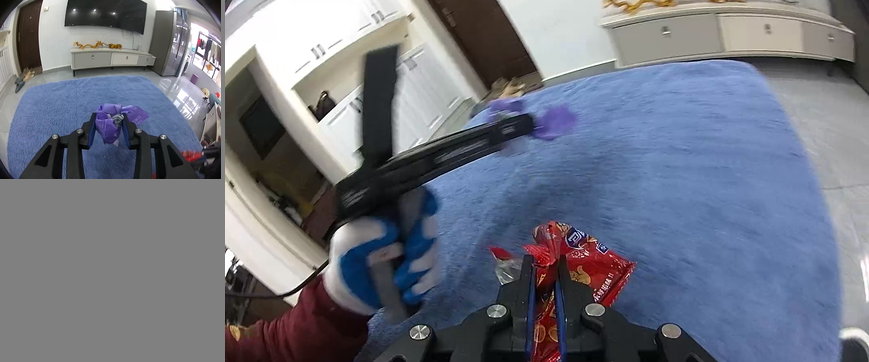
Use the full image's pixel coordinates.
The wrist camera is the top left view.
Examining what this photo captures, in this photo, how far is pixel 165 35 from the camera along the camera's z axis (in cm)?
128.3

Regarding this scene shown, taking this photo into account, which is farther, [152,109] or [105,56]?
[105,56]

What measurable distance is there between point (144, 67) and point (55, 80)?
2027mm

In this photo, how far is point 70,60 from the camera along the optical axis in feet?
4.373

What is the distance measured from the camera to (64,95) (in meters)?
0.248

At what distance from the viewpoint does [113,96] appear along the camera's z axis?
0.271 meters

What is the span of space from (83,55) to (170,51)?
1.787m

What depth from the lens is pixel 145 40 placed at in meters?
1.678

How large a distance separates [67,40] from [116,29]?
91.2 cm

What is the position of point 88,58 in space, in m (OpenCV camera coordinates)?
(-0.321, -0.513, 1.203)

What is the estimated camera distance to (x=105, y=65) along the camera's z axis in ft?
4.599

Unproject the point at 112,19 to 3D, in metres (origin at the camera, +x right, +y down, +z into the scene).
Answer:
(0.059, -1.282, 1.083)

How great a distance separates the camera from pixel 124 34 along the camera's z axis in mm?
1420

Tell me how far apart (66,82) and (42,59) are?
4.630ft

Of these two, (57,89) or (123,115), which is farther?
(57,89)

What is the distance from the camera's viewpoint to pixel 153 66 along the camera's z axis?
1910 millimetres

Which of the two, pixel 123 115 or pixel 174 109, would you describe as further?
pixel 174 109
